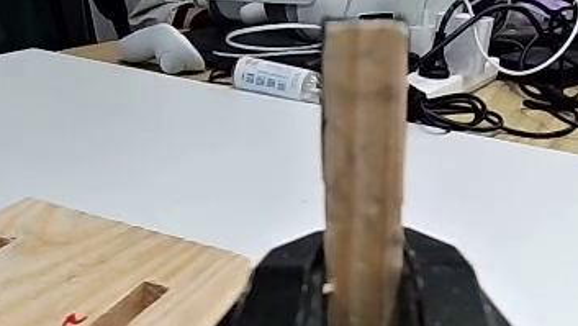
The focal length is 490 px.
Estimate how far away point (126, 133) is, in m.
0.419
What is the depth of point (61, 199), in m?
0.319
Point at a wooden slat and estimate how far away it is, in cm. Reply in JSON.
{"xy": [365, 51], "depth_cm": 7.4}
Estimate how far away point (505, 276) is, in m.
0.268
